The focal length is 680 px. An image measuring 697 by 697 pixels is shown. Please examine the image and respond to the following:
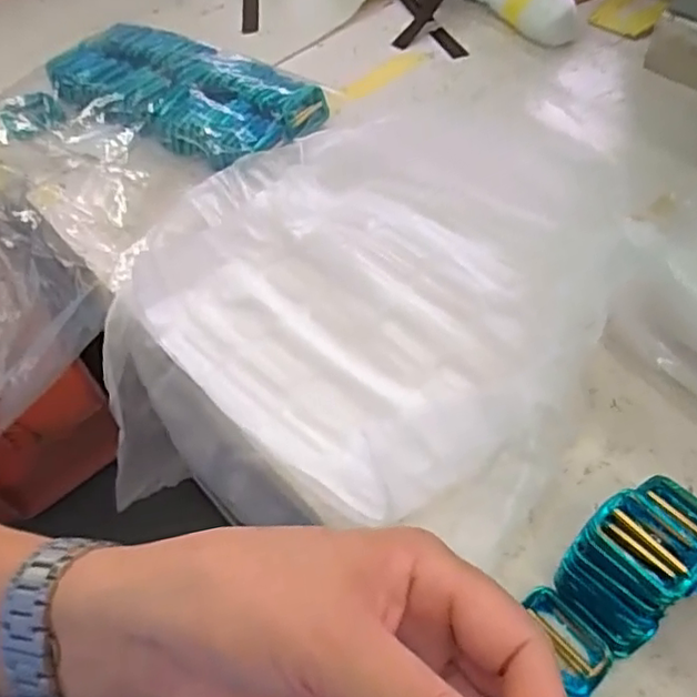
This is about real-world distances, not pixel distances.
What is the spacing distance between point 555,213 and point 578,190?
0.021m

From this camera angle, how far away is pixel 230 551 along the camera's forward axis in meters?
0.228

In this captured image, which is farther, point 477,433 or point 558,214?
point 558,214

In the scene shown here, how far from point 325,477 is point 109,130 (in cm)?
35.3

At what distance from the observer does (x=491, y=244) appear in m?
0.460

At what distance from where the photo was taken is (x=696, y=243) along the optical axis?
0.374 m

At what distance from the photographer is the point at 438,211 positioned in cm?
47.4

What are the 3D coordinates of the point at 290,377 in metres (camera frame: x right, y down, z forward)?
(-0.034, 0.017, 0.401)

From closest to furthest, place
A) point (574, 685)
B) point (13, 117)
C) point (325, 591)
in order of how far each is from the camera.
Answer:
point (325, 591) → point (574, 685) → point (13, 117)

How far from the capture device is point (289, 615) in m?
0.208

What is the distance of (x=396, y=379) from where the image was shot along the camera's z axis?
39.4 centimetres

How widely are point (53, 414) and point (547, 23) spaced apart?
95.2 cm

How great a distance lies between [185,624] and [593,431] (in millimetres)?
249

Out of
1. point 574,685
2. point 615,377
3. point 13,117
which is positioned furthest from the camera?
point 13,117

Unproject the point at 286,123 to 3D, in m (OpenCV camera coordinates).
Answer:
(-0.047, -0.173, 0.529)

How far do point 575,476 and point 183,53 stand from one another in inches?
18.12

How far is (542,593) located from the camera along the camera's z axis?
31.4cm

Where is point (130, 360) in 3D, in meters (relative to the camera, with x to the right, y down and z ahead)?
(-0.144, 0.008, 0.457)

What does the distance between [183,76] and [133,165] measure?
0.304ft

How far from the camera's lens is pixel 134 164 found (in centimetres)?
53.5

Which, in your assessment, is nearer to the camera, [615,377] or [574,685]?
[574,685]

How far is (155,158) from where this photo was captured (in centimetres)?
53.1

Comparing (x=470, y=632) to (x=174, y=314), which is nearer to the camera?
(x=470, y=632)
